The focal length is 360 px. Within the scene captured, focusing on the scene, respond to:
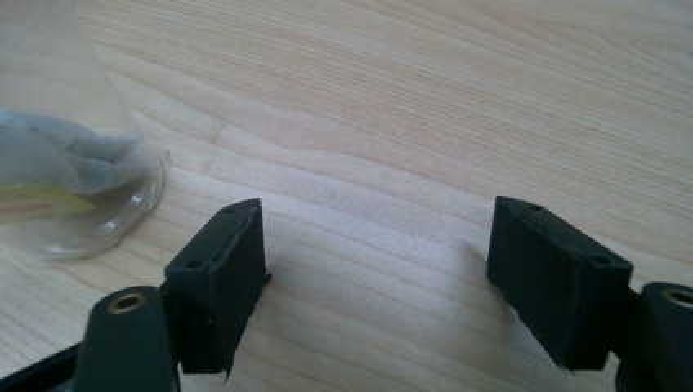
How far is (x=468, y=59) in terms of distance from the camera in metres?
0.152

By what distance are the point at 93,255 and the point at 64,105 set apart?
2.77 inches

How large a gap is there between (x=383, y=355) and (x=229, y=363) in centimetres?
4.3

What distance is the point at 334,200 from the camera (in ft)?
0.386

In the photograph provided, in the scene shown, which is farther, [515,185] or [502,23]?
[502,23]

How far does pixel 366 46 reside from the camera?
0.513ft

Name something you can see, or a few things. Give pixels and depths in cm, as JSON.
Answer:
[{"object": "tea bag", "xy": [62, 160], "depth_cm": 8.4}]

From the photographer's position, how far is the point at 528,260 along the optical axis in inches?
3.00

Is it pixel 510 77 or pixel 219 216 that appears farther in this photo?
pixel 510 77

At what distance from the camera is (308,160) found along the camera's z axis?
12.6cm

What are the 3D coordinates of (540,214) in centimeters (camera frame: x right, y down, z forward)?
(4.3, 0.4, 7.9)

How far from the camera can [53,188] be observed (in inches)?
3.36

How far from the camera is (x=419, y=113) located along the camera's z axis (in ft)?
0.448

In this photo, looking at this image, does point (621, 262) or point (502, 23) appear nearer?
point (621, 262)

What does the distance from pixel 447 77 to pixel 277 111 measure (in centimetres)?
7.1

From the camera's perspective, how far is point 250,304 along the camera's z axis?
83mm

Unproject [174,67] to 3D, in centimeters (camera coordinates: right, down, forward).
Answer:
(-7.3, -5.4, 15.0)

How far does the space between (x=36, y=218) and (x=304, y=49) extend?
0.113 m
